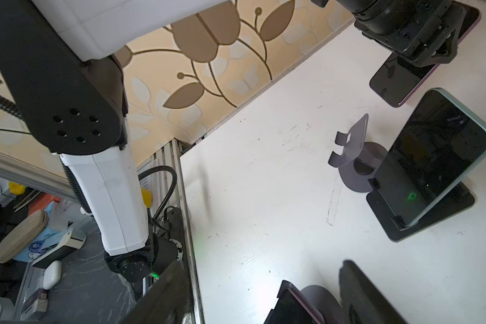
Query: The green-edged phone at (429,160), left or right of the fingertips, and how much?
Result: 7 inches right
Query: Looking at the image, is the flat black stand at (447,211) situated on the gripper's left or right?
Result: right
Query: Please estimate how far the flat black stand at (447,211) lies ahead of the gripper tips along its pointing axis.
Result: ~7 inches
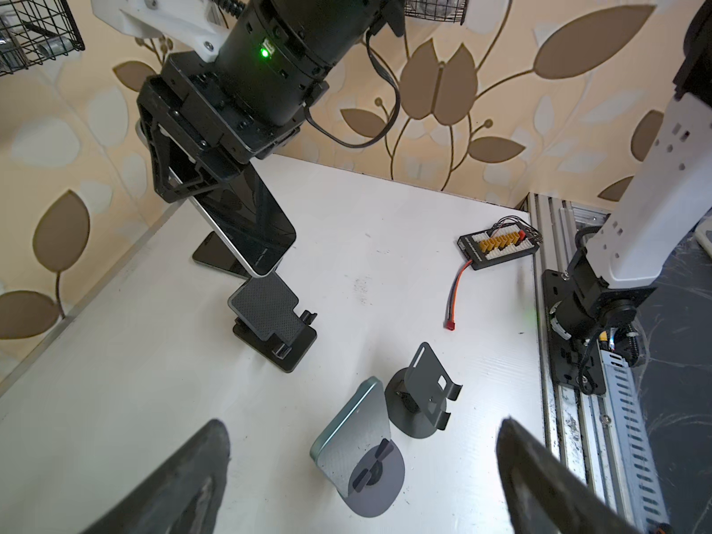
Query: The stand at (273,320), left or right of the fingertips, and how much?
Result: 5 inches left
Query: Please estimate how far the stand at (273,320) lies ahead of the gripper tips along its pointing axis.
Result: ~10 inches
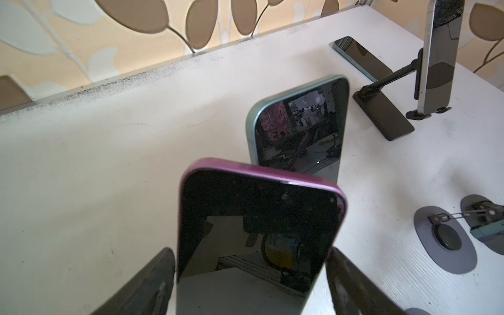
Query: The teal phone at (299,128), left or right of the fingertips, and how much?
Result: 1 inch right
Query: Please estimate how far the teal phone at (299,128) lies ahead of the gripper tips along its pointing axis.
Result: ~1 inch
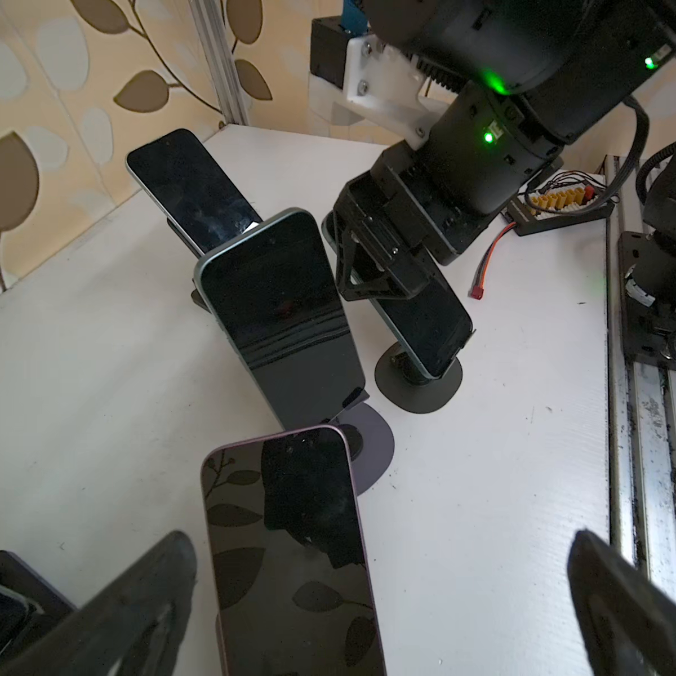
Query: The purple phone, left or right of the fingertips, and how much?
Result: 2 inches left
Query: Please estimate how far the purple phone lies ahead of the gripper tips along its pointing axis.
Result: ~2 inches
